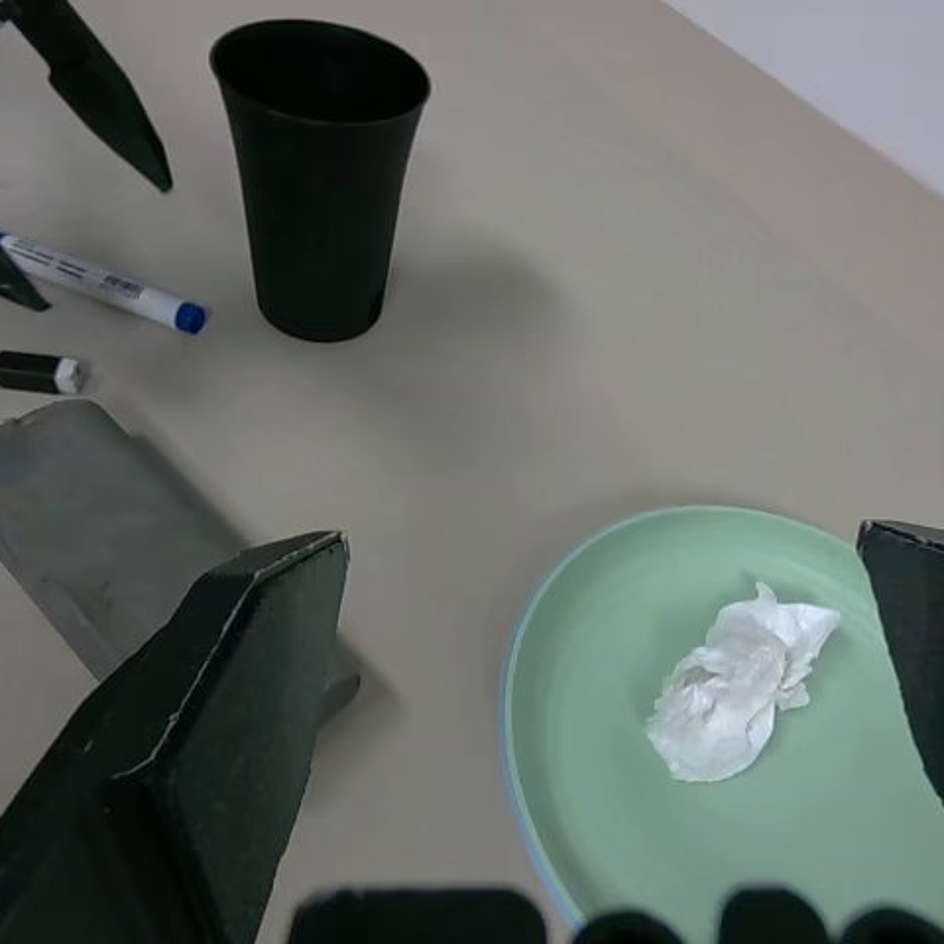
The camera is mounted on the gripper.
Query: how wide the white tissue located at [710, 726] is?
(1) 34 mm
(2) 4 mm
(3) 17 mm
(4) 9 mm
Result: 1
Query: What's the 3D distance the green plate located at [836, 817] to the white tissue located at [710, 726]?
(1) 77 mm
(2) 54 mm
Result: 2
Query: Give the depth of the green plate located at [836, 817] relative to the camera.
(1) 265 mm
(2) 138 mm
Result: 1
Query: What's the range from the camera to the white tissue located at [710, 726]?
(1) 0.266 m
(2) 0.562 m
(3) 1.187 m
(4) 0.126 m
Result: 1
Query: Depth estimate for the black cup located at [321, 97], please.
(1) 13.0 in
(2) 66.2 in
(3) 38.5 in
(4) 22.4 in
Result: 1
